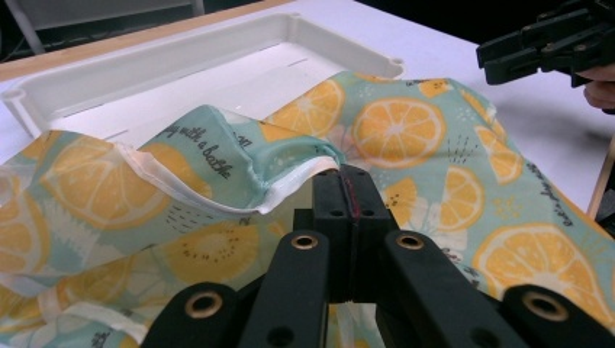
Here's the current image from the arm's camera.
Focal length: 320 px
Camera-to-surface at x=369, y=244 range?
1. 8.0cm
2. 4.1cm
1. 8.0cm
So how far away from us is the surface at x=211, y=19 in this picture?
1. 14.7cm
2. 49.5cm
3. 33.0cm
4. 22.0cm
2. 49.5cm
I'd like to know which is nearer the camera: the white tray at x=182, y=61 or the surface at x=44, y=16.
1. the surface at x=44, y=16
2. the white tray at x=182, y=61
2. the white tray at x=182, y=61
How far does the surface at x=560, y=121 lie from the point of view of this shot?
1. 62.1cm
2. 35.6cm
2. 35.6cm
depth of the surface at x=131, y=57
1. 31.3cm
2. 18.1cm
1. 31.3cm
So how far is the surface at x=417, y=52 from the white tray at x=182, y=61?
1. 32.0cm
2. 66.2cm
1. 32.0cm
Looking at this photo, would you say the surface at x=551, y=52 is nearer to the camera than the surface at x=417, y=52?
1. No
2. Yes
2. Yes
